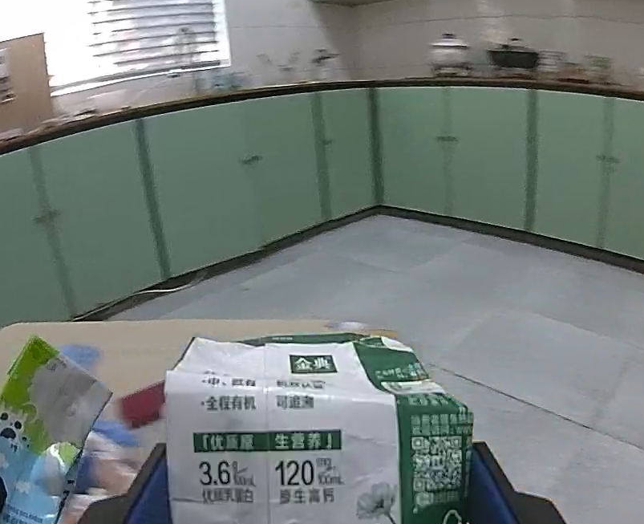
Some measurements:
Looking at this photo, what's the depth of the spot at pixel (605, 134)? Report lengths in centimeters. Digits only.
177
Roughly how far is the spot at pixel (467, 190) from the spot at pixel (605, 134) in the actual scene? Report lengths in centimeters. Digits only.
78
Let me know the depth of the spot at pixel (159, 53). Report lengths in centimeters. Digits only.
226
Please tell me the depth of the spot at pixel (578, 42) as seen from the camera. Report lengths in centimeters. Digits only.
213
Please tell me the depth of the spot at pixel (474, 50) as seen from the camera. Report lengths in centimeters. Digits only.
252
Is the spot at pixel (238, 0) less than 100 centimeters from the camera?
no
